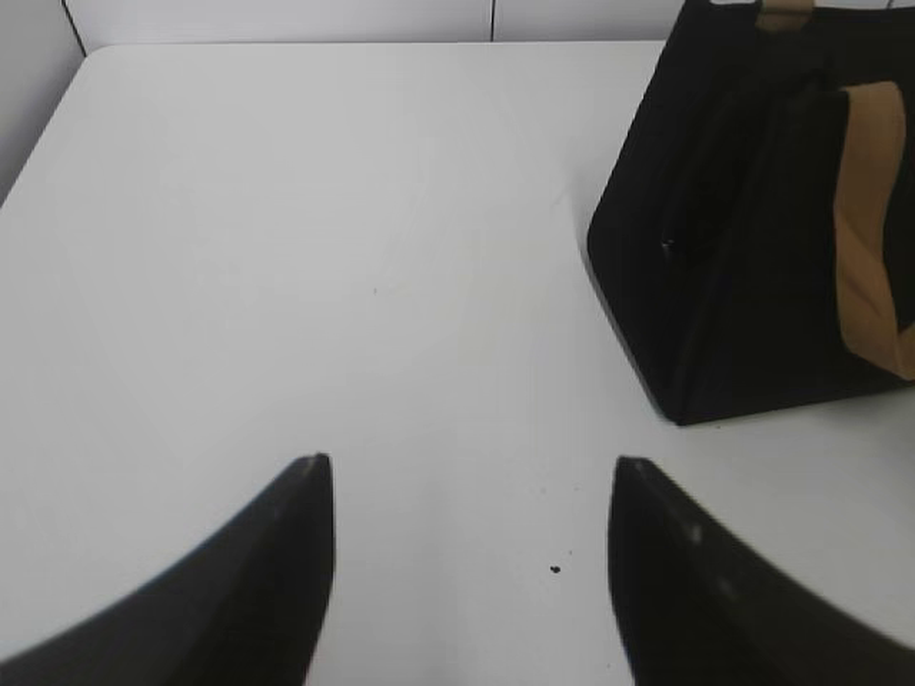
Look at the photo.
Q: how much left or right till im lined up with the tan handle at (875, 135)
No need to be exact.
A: right by 18 cm
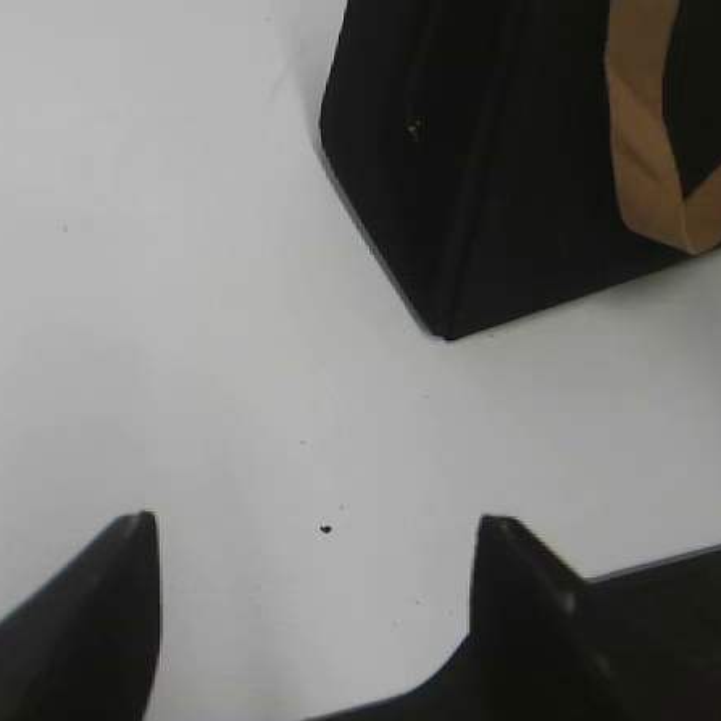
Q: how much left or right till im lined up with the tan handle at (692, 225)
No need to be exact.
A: right by 18 cm
